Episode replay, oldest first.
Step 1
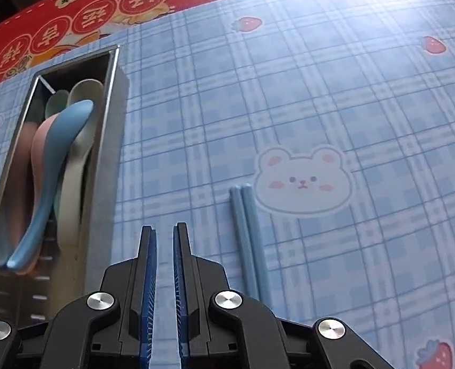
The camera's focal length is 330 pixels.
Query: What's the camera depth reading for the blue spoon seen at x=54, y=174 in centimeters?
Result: It's 22.0 cm away.
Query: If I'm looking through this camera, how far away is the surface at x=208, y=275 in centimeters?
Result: I'd estimate 9.4 cm.
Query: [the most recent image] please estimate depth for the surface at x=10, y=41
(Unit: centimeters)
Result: I'd say 39.8 cm.
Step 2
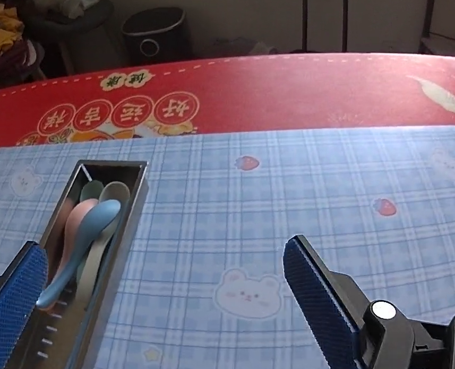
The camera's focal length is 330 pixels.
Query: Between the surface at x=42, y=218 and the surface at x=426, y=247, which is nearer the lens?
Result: Pretty sure it's the surface at x=426, y=247.
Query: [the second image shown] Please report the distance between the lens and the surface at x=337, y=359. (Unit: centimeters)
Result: I'd say 7.7 cm.
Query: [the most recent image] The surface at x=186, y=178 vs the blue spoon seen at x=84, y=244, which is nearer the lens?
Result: The nearer one is the blue spoon seen at x=84, y=244.
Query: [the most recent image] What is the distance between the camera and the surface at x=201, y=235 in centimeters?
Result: 35.5 cm or so.
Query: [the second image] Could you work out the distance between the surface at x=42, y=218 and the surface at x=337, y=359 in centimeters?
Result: 40.4 cm or so.
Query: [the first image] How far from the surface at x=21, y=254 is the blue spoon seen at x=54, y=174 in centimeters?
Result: I'd say 6.7 cm.
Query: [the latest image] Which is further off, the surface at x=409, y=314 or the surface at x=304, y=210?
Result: The surface at x=304, y=210 is the more distant one.
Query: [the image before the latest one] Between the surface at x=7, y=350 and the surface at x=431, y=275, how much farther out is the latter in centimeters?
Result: The surface at x=431, y=275 is farther by 11.5 cm.
